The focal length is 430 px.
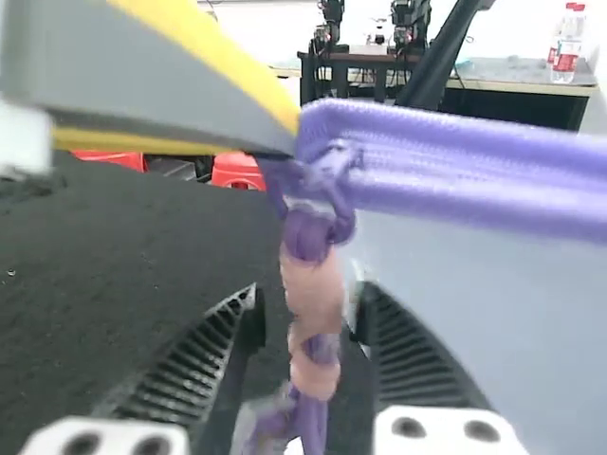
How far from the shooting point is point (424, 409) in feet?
0.260

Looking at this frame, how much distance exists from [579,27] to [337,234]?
1.679m

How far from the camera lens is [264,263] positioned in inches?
14.83

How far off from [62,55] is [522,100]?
1.579 m

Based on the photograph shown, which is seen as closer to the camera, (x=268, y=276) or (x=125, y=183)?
(x=268, y=276)

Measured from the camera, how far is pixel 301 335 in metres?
0.126

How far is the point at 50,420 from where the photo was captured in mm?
251

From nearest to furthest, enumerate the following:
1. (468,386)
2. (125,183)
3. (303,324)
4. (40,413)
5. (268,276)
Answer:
1. (468,386)
2. (303,324)
3. (40,413)
4. (268,276)
5. (125,183)

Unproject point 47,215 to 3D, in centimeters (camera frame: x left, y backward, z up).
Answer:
(26.6, -45.8, 0.8)

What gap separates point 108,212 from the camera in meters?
0.462

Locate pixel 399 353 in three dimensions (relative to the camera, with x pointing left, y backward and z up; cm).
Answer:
(-2.3, -9.6, -2.9)

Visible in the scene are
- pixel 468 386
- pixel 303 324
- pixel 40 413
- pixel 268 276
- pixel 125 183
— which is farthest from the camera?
pixel 125 183

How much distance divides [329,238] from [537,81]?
1.511m

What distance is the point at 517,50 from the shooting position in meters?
1.613

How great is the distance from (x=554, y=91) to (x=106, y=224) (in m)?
1.389

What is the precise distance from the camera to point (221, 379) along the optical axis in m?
0.092

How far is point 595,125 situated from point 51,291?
1.559 m

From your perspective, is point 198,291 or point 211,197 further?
point 211,197

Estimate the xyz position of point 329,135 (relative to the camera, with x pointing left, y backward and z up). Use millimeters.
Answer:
(-8, -114, 23)

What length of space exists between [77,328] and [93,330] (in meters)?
0.013

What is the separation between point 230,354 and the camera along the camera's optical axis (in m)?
0.100

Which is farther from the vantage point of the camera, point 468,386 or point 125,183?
point 125,183

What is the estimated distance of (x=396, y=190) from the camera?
0.356 ft
